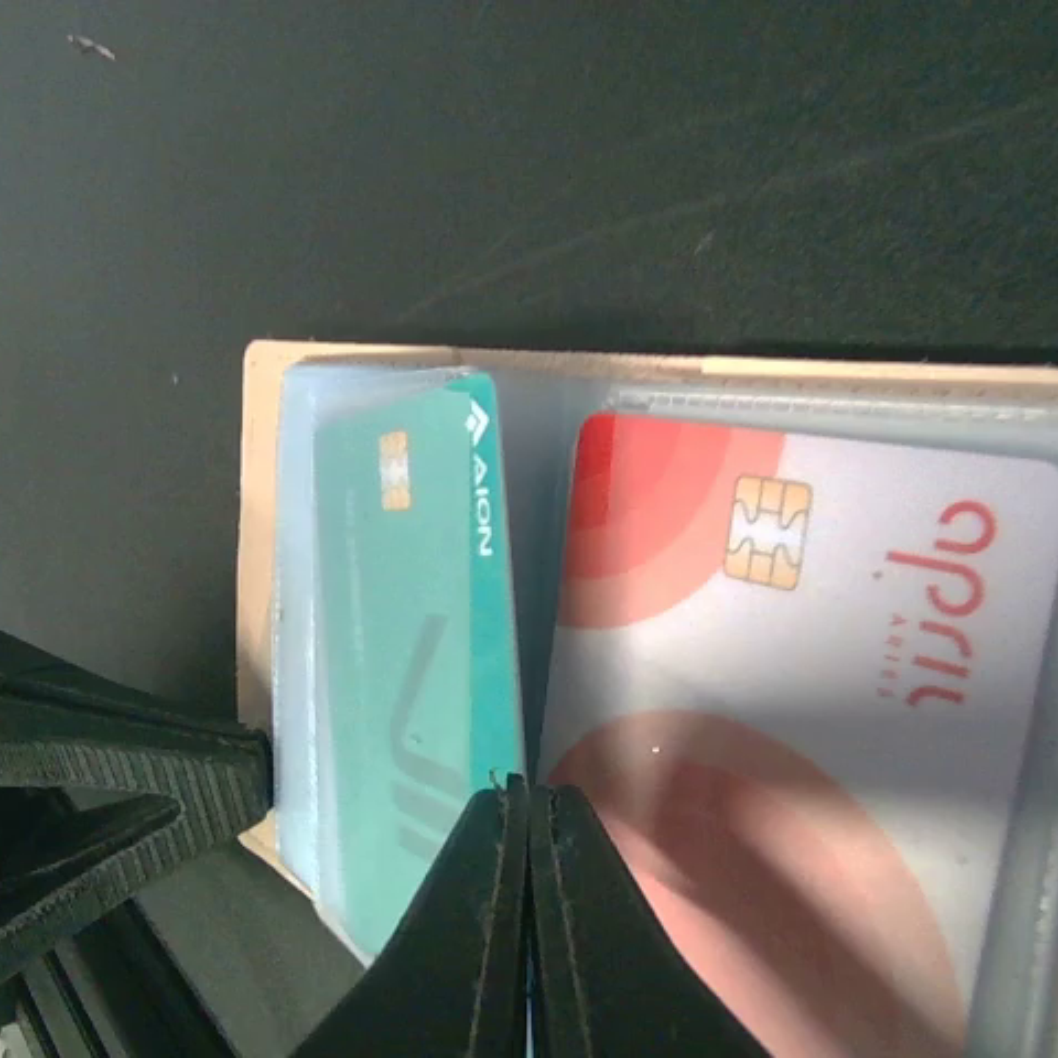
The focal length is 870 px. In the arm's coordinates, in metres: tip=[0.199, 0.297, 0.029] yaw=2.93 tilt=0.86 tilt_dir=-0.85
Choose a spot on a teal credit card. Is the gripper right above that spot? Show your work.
Teal credit card: at (408, 472)
Going straight down, the gripper lands at: (650, 789)
Offset right in the picture ≈ -0.023 m
Offset up in the picture ≈ 0.041 m
Picture right, in the arm's axes = (cos(yaw), sin(yaw)) = (cos(2.93), sin(2.93)) = (-0.978, 0.210)
Picture up, in the arm's axes = (-sin(yaw), cos(yaw)) = (-0.210, -0.978)
Move = offset right * picture right + offset up * picture up = -0.023 * (-0.978, 0.210) + 0.041 * (-0.210, -0.978) = (0.014, -0.045) m
Target = tip + move = (0.199, 0.297) + (0.014, -0.045) = (0.213, 0.252) m
Length of the move = sqrt(0.014^2 + (-0.045)^2) = 0.047 m
Lined up (within 0.02 m)? 0.047 >= 0.02, so no
